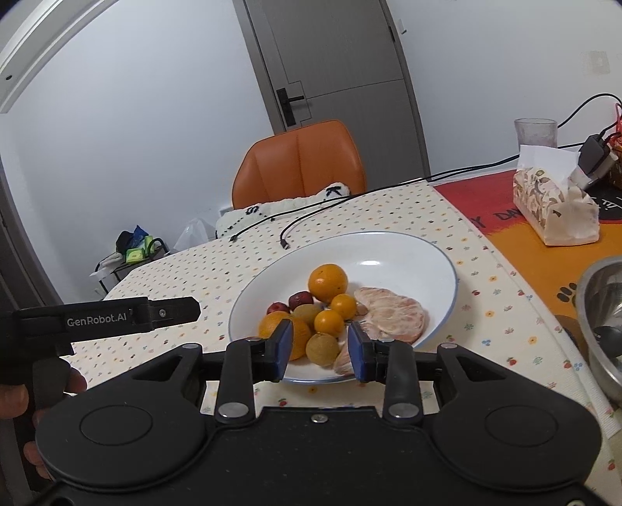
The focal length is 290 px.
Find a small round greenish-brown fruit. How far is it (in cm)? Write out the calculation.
Location: (322, 348)
Opposite edges: (314, 363), (330, 335)
Size in the image = sqrt((330 - 314)^2 + (363 - 335)^2) = 32 px
Actual size: about 2.5 cm
Depth = focal length * actual size / size in the image = 290 * 2.5 / 32 = 22.7 cm
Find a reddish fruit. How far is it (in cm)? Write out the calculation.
Location: (303, 297)
Opposite edges: (288, 303), (312, 296)
Size in the image = sqrt((312 - 288)^2 + (303 - 296)^2) = 25 px
Actual size: about 2.4 cm
Depth = focal length * actual size / size in the image = 290 * 2.4 / 25 = 27.8 cm
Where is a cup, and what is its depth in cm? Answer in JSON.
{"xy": [532, 130], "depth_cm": 32.0}
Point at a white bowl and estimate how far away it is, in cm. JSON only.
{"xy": [404, 264], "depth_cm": 28.5}
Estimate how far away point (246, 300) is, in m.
0.286
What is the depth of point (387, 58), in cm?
140.8
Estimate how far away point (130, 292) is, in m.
0.496
